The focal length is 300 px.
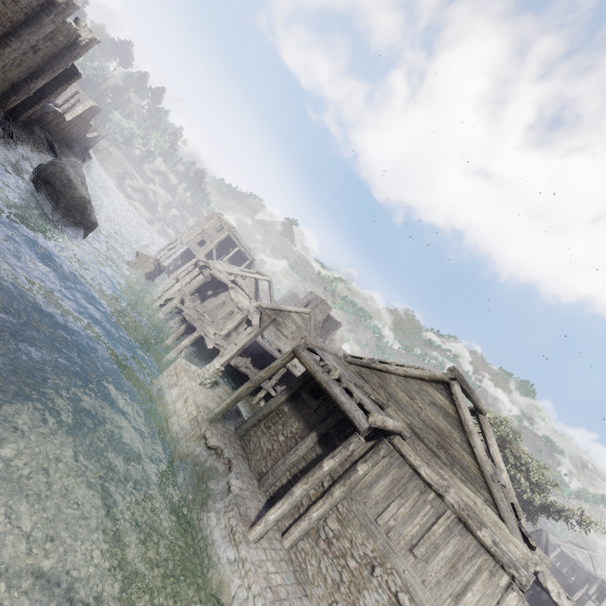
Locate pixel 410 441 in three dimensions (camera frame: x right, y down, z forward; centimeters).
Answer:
(387, 499, 1091)

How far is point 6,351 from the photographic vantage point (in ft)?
28.5

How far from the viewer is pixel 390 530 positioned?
9641 millimetres

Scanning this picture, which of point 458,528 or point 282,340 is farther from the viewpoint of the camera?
point 282,340

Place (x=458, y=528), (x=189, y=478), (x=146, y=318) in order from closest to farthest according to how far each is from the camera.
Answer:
1. (x=458, y=528)
2. (x=189, y=478)
3. (x=146, y=318)

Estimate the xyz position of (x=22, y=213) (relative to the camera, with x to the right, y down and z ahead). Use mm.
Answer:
(-14984, -4776, 16172)

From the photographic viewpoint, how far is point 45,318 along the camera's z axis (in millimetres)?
11406

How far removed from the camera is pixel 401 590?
28.7ft

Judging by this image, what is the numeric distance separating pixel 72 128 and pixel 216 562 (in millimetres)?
50439

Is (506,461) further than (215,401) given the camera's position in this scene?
Yes

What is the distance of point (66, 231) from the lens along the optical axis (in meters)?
20.4

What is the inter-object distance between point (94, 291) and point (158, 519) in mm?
13367

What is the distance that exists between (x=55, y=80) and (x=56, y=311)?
26980 millimetres

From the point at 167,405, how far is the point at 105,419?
3353 millimetres

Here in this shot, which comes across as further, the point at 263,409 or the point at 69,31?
the point at 69,31

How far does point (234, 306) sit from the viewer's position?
2311 centimetres

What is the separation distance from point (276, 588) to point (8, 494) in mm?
7130

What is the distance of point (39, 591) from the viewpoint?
5.36 meters

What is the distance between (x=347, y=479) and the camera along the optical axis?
422 inches

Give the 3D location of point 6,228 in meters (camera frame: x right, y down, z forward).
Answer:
(-13.78, -3.45, 14.06)

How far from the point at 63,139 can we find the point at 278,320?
136 feet

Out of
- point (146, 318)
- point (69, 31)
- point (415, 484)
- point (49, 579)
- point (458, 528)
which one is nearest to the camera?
point (49, 579)

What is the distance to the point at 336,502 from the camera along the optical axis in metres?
10.6
